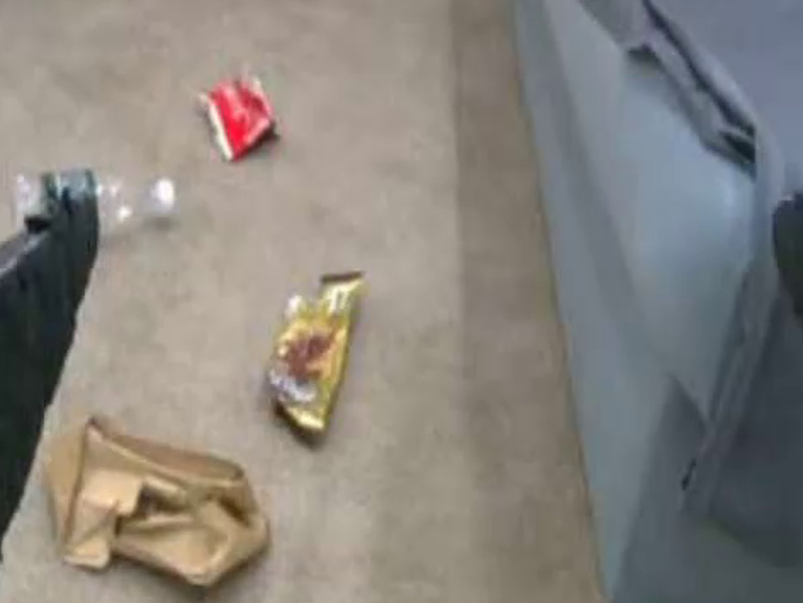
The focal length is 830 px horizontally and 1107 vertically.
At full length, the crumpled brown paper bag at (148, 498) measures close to 177 millimetres.
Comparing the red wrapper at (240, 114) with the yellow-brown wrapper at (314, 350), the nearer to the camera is the yellow-brown wrapper.
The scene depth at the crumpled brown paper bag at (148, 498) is 645 millimetres.
